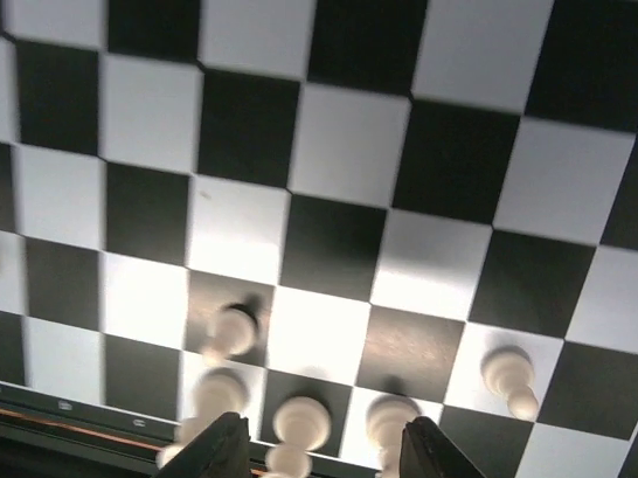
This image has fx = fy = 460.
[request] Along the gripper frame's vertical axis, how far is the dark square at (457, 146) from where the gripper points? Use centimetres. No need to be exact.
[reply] up: 5 cm
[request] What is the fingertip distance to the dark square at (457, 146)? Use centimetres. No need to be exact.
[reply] 9 cm
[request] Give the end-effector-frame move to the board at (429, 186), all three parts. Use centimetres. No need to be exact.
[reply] right: 3 cm, up: 4 cm and forward: 6 cm
